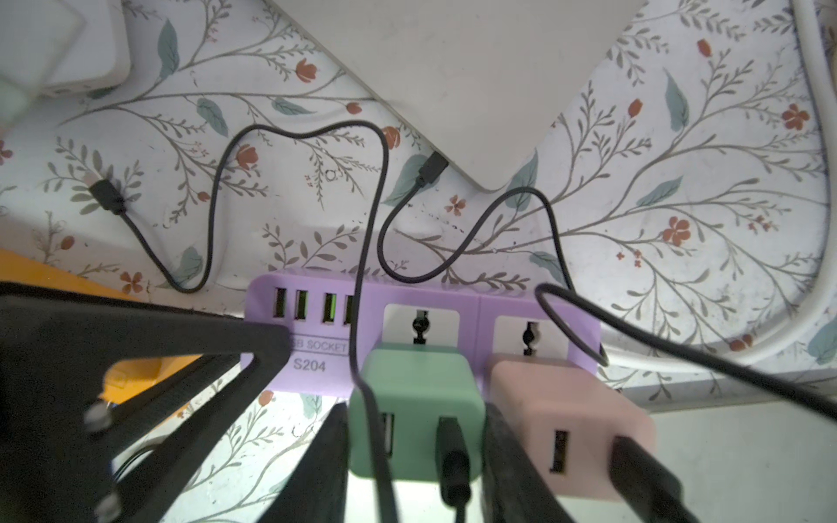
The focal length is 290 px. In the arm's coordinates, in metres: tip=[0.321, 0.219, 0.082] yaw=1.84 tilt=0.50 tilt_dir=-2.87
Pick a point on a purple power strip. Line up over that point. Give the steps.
Purple power strip: pixel (315, 373)
Going straight down, the gripper lands at: (416, 423)
Gap right in the image ≈ -0.045 m
Gap up in the image ≈ 0.003 m
Image right, in the arm's axes = (cos(yaw), sin(yaw)) = (cos(1.84), sin(1.84)) = (-0.266, 0.964)
Image up, in the arm's axes = (-sin(yaw), cos(yaw)) = (-0.964, -0.266)
Move = gap right × image right + gap up × image up = -0.045 × (-0.266, 0.964) + 0.003 × (-0.964, -0.266) = (0.009, -0.044) m
Goal = tip + move = (0.321, 0.219) + (0.009, -0.044) = (0.330, 0.175) m
Length of the move = √(0.009² + (-0.044)²) = 0.045 m
Already lined up (within 0.02 m)? 0.045 ≥ 0.02, so no
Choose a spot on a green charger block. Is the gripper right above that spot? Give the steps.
Green charger block: pixel (423, 384)
Going straight down, the gripper lands at: (416, 423)
Gap right in the image ≈ 0.002 m
Gap up in the image ≈ 0.015 m
Image right, in the arm's axes = (cos(yaw), sin(yaw)) = (cos(1.84), sin(1.84)) = (-0.266, 0.964)
Image up, in the arm's axes = (-sin(yaw), cos(yaw)) = (-0.964, -0.266)
Move = gap right × image right + gap up × image up = 0.002 × (-0.266, 0.964) + 0.015 × (-0.964, -0.266) = (-0.015, -0.002) m
Goal = tip + move = (0.321, 0.219) + (-0.015, -0.002) = (0.306, 0.217) m
Length of the move = √((-0.015)² + (-0.002)²) = 0.015 m
Lined up (within 0.02 m)? 0.015 < 0.02, so yes
